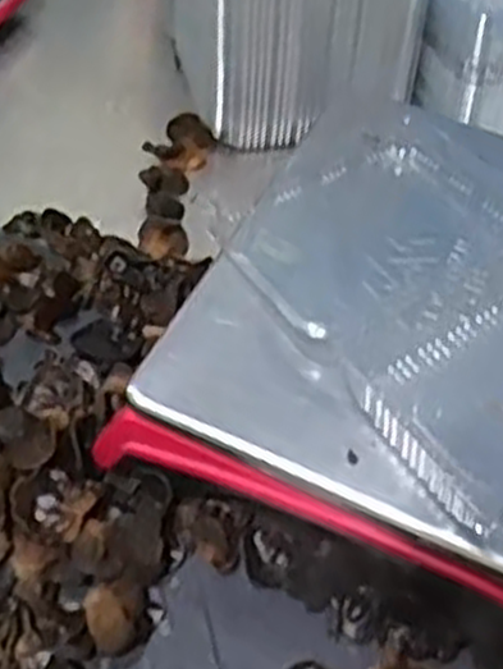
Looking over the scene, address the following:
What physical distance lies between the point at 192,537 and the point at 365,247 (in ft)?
0.625

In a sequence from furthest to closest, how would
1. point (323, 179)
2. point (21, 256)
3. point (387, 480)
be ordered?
point (21, 256)
point (323, 179)
point (387, 480)

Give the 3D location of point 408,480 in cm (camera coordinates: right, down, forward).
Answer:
(7.5, 6.9, 48.8)

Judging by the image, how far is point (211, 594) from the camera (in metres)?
0.566

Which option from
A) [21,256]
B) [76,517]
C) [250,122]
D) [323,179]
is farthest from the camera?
[250,122]

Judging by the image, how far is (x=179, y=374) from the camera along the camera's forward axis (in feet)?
1.710

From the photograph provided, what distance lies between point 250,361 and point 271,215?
10.2 cm

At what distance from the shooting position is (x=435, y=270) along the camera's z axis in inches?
22.40

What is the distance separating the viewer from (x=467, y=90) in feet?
2.369

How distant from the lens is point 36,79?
2.884 ft

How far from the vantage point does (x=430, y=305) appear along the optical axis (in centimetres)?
55.1

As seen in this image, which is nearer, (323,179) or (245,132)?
(323,179)

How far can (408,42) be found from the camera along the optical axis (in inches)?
29.89

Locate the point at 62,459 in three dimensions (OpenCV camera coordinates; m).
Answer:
(-0.103, 0.067, 0.562)

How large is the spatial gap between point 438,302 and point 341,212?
87 mm

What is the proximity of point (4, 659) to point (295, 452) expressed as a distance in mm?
174

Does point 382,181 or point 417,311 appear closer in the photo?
point 417,311

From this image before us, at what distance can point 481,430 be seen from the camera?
503 mm

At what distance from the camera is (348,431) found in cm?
50.4

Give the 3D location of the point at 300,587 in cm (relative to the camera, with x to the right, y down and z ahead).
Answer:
(2.7, 13.6, 56.5)

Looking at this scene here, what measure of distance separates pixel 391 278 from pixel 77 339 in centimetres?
20.9

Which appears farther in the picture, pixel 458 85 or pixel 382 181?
pixel 458 85

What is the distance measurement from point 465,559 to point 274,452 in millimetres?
102
